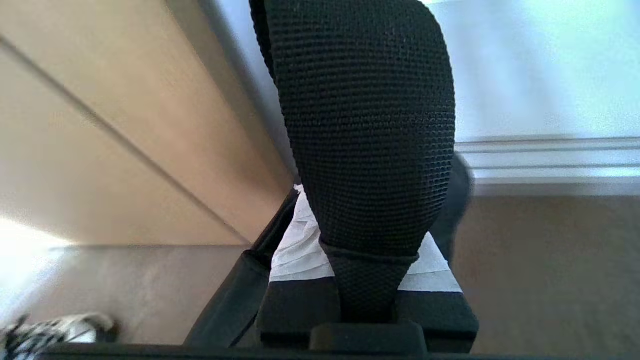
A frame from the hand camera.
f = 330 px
depth from camera for the point at (119, 338)
69 centimeters

From this vantage point, how far off is the point at (126, 340)?
69 centimeters

Tell me the distance between the point at (119, 338) and the point at (266, 204).
48 centimeters

How far off is the point at (267, 154) from whoever took this picture?
41 centimeters

Between the point at (266, 204) and the point at (622, 173), which is nearer the lens?
the point at (266, 204)

Along the viewing direction, how far away is the point at (246, 50)?
31 centimeters

What's the z-distance of the point at (482, 316) from the camera?
60 centimeters

Please compute the straight-line distance between the point at (246, 50) and the point at (126, 340).
69 centimeters

